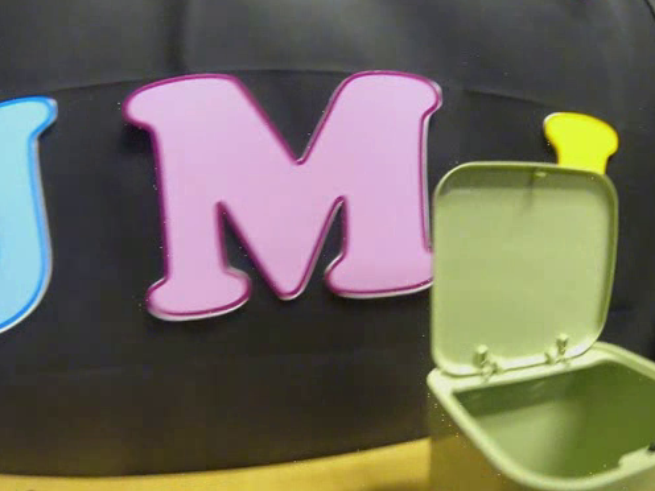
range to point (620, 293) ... 60 cm.
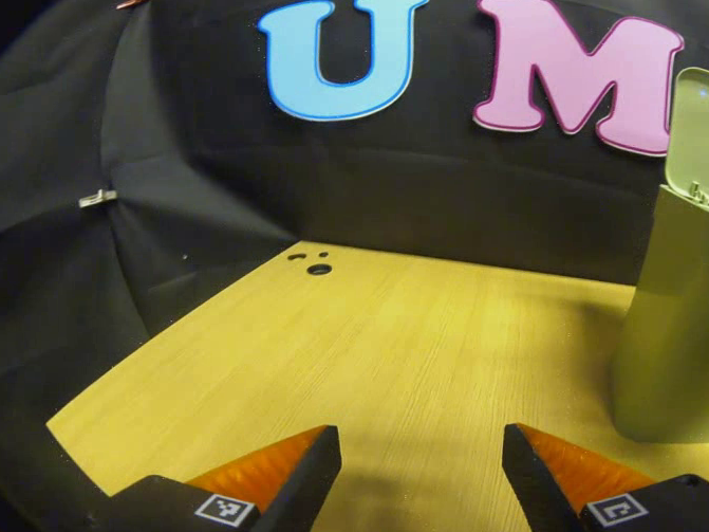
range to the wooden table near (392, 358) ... 45 cm.
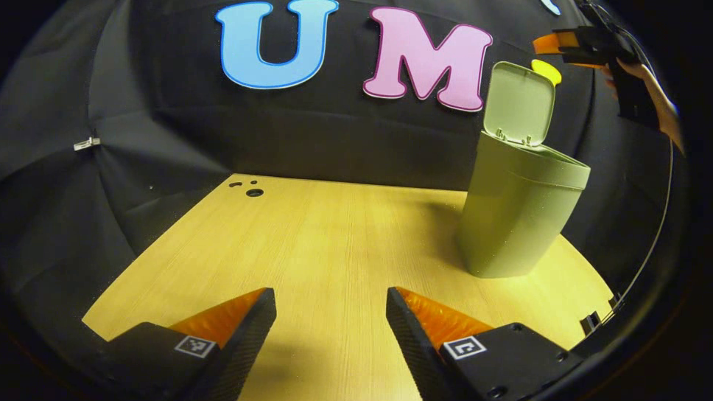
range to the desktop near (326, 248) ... 49 cm.
